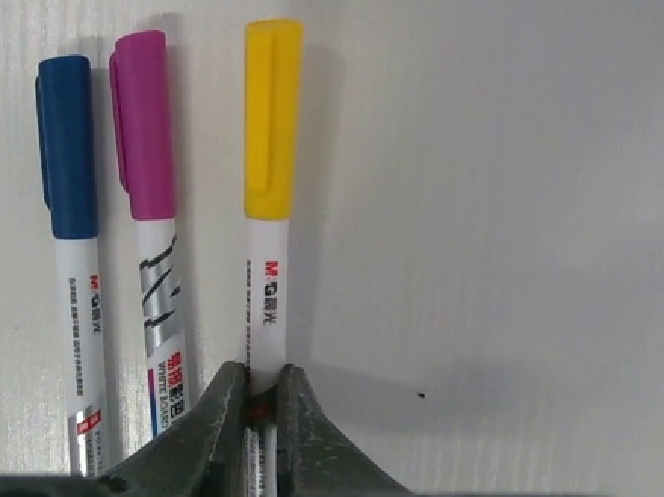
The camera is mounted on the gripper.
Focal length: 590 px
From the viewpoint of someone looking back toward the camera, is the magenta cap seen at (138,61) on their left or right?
right
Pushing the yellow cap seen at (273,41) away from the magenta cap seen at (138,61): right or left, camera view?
right
